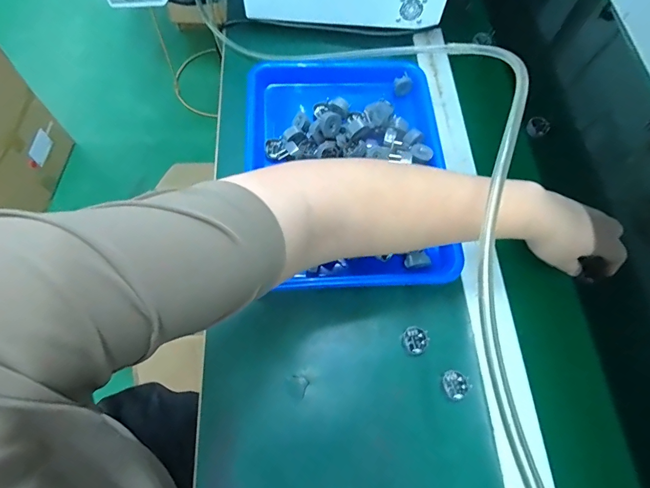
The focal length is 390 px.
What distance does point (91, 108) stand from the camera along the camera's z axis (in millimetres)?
1696

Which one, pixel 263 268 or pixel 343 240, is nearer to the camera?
pixel 263 268

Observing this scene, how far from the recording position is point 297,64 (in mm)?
557

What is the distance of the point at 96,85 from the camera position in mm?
1742

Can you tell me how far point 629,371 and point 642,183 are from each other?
529 mm

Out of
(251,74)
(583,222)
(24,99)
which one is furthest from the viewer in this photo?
(24,99)

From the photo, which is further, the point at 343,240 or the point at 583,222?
the point at 583,222

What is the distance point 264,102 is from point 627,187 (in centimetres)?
101.5

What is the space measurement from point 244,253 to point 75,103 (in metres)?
1.963

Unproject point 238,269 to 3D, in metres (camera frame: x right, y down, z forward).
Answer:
(-0.052, 0.015, 0.235)

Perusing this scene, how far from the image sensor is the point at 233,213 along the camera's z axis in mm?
237

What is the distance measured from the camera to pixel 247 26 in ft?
2.027

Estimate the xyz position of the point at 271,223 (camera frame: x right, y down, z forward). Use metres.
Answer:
(-0.034, -0.013, 0.247)

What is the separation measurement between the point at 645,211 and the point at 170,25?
177.9cm

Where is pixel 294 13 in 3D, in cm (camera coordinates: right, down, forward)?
(-4.6, -35.5, 60.2)

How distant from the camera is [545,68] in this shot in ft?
3.427

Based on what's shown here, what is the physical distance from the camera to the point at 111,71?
5.773 ft

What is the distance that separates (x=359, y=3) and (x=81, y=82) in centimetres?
173.8

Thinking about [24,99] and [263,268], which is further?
[24,99]

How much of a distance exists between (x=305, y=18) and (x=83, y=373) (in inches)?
23.70

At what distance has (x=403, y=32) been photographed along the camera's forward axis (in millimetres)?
611

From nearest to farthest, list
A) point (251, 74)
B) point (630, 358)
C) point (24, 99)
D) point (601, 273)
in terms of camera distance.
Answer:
point (601, 273)
point (251, 74)
point (630, 358)
point (24, 99)

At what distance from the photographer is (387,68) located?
56.6 cm
